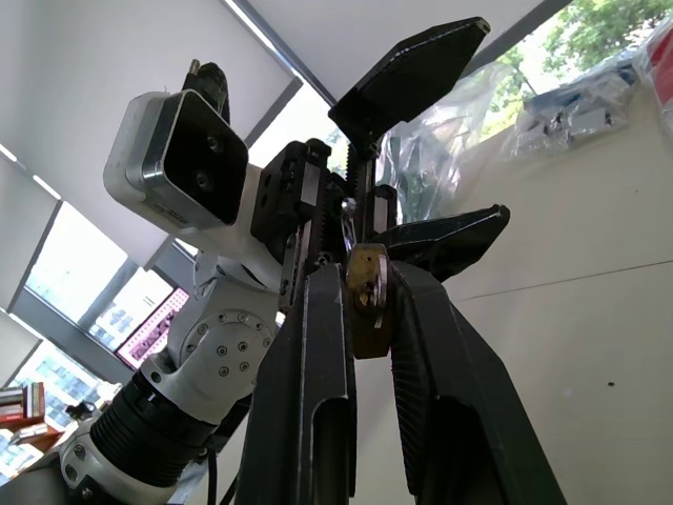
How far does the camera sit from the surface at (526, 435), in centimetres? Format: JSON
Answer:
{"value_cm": 5.8}
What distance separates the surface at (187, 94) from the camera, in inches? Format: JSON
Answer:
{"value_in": 5.7}
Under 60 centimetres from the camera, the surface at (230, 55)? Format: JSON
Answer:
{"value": false}
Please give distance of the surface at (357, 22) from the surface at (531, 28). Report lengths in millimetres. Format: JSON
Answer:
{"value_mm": 310}
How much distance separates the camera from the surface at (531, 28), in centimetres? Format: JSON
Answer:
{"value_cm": 65.9}
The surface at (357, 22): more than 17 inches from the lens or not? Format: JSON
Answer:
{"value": true}
